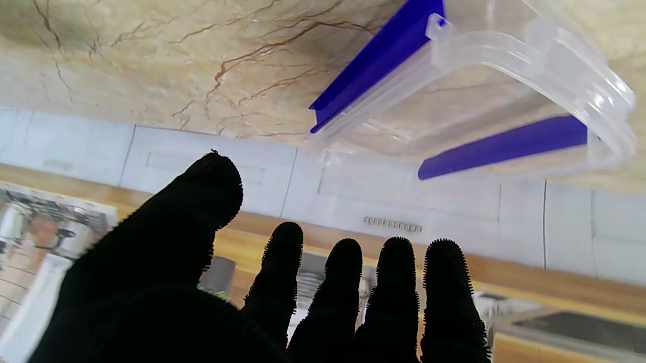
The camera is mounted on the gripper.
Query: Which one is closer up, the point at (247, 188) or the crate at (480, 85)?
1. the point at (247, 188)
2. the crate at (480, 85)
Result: 2
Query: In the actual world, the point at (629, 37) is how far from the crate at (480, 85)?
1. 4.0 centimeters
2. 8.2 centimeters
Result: 2
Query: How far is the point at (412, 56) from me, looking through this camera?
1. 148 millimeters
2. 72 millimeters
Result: 1
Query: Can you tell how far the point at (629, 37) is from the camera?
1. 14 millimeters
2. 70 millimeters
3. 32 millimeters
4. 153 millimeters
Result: 4
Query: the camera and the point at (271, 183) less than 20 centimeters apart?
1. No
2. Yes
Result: 1
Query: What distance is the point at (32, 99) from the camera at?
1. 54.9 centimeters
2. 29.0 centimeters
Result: 1
